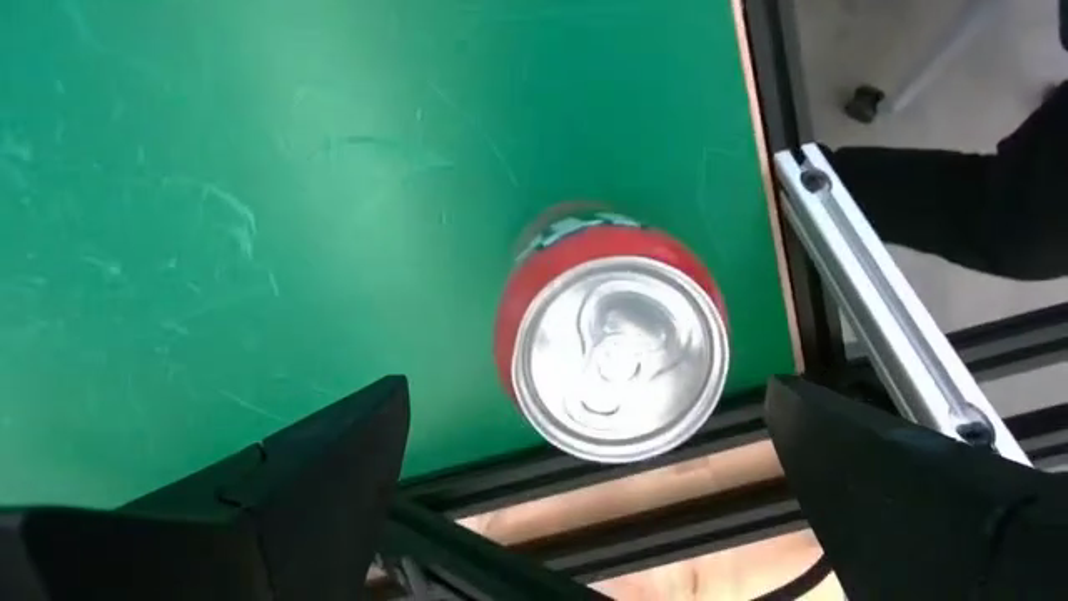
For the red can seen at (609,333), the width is 2.8in.
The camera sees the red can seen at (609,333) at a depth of 6.1in.
